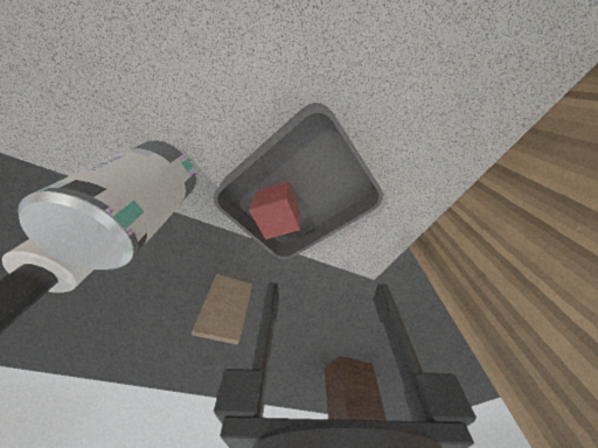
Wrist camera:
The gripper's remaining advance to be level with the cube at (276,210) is 9.6 centimeters.
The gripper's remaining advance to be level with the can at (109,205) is 2.6 centimeters.
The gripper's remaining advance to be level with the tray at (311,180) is 13.7 centimeters.
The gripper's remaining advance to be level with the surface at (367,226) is 14.3 centimeters.
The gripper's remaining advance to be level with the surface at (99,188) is 3.4 centimeters.
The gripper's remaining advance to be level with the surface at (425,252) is 27.7 centimeters.
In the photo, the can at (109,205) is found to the left of the gripper.
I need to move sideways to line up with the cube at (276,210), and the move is 4.4 centimeters left.
